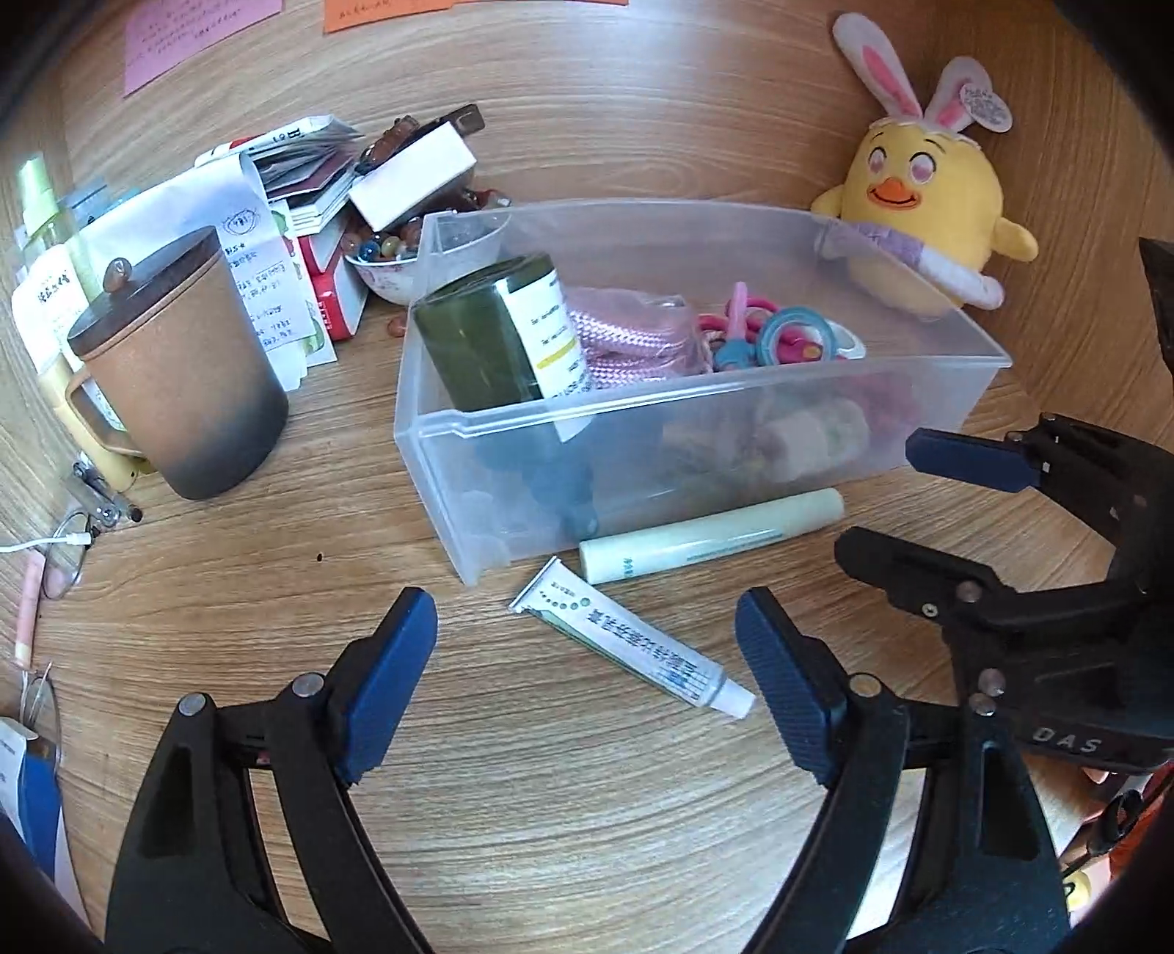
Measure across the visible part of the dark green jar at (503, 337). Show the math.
Physical size ≈ 3.7 cm
Endpoints: (432, 361), (569, 317)
Size in the image = sqrt((569 - 432)^2 + (361 - 317)^2) = 144 px
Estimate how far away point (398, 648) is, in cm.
8.6
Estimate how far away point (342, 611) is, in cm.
14.3
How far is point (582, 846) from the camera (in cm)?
9.8
